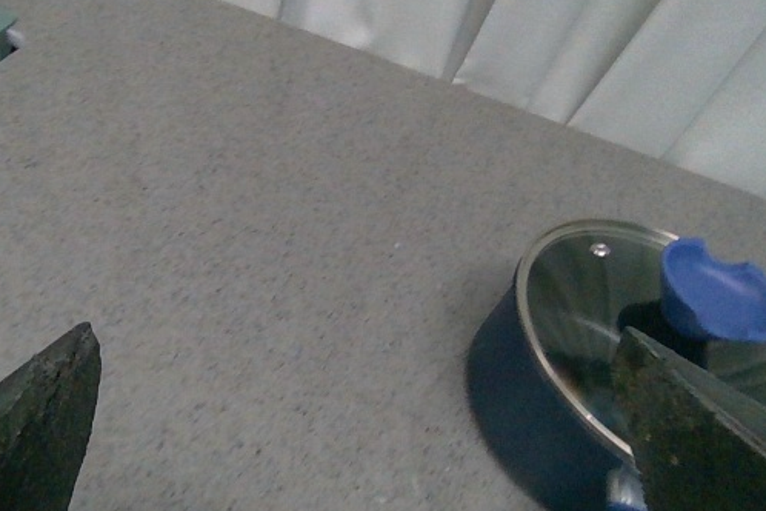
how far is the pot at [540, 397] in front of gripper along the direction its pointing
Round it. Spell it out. Fourteen centimetres.
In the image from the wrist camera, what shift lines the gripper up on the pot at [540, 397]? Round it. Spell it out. Right: eleven centimetres and down: fifteen centimetres.
